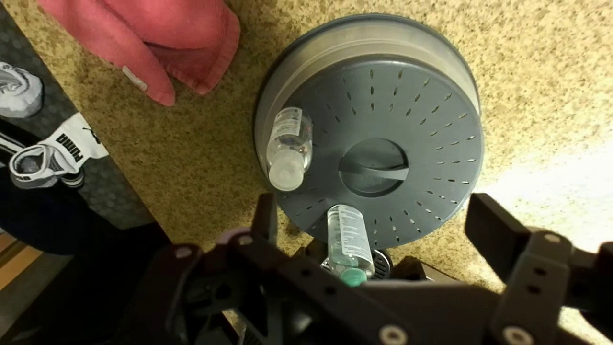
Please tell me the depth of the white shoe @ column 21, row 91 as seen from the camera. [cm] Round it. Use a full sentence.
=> Along the camera's viewing axis, the white shoe @ column 21, row 91 is 53 centimeters out.
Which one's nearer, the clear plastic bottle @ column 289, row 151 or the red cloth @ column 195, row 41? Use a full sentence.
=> From the camera's viewpoint, the closer of the clear plastic bottle @ column 289, row 151 and the red cloth @ column 195, row 41 is the clear plastic bottle.
